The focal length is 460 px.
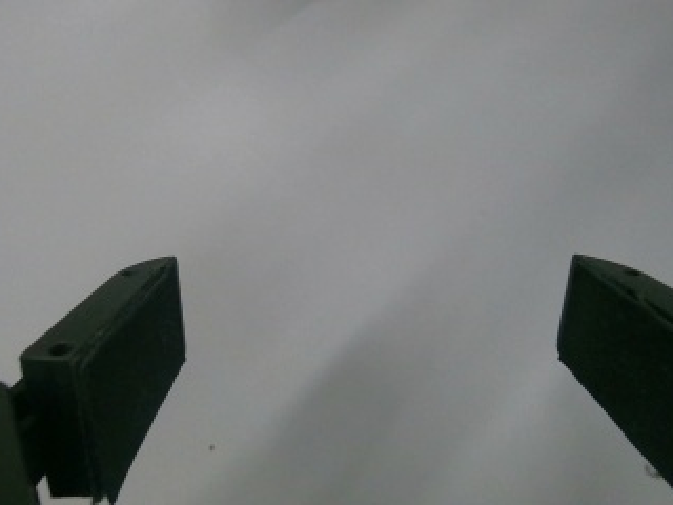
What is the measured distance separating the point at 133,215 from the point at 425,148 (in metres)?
0.13

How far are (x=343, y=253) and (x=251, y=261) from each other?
3.6 cm

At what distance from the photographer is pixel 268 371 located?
15.5cm

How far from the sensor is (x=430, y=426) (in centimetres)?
14.0

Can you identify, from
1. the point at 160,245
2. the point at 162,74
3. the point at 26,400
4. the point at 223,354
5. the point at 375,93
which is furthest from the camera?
the point at 162,74

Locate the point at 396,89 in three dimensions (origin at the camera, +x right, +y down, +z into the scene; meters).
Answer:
(0.028, -0.076, 0.213)

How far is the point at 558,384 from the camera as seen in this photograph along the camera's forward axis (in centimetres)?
14.1

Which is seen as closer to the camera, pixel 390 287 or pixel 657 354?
pixel 657 354

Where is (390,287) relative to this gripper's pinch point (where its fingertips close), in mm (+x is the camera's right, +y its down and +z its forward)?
(12, 6, 51)

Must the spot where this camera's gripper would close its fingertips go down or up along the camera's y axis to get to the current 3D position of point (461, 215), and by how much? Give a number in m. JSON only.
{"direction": "up", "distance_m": 0.020}

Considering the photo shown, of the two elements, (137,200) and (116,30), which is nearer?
(137,200)

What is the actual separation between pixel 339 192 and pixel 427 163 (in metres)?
0.04

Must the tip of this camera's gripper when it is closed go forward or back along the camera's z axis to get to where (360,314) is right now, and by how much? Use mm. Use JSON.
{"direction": "forward", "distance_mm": 48}

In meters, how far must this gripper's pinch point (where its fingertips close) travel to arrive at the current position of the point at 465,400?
0.06

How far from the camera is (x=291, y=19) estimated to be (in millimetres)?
250

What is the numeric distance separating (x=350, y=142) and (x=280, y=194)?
39mm

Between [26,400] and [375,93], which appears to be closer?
[26,400]

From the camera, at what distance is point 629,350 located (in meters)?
0.08

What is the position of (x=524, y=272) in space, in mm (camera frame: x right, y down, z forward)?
(65, 7, 160)

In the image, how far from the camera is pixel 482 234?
0.557 ft

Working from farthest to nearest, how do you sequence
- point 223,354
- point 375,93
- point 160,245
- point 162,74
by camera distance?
point 162,74 → point 375,93 → point 160,245 → point 223,354

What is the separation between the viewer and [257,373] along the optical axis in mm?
155

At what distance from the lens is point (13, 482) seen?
4.9 centimetres

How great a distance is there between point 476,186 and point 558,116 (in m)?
0.05

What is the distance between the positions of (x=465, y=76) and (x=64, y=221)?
195mm

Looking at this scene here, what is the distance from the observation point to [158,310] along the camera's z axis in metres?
0.09

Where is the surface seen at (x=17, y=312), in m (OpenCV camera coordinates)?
(-0.130, 0.024, 0.180)
